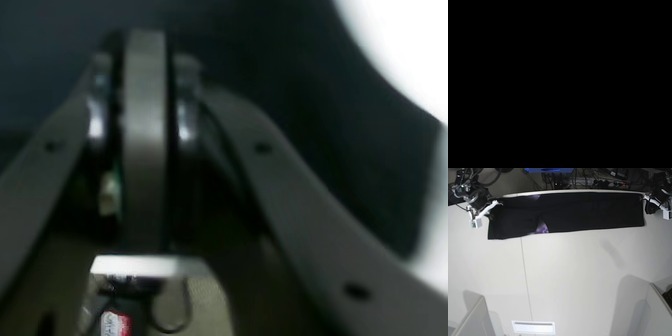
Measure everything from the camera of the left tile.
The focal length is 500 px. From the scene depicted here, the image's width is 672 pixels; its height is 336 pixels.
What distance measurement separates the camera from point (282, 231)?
0.228 ft

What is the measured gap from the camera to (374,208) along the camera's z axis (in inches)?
7.24

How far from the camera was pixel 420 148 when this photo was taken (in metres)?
0.188

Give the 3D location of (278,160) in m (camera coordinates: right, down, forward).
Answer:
(0.008, -0.001, 0.083)

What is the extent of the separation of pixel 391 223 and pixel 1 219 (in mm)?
148

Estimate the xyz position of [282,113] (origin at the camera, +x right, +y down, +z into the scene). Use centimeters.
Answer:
(2.0, -2.0, 18.2)

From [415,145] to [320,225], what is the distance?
0.129 metres

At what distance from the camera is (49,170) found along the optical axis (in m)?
0.077

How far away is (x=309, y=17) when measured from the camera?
173mm

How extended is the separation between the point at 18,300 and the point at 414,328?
0.044 meters

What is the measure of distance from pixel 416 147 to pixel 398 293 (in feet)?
0.445

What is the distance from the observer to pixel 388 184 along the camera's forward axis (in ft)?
0.599

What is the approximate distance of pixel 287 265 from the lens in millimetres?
66

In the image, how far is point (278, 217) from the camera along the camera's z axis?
72 mm

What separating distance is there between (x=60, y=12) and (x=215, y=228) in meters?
0.128

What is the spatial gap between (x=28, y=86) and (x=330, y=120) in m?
0.114

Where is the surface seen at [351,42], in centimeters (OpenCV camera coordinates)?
(4.4, -4.5, 17.9)

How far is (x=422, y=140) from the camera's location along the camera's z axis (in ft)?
0.618

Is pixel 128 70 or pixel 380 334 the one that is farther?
pixel 128 70
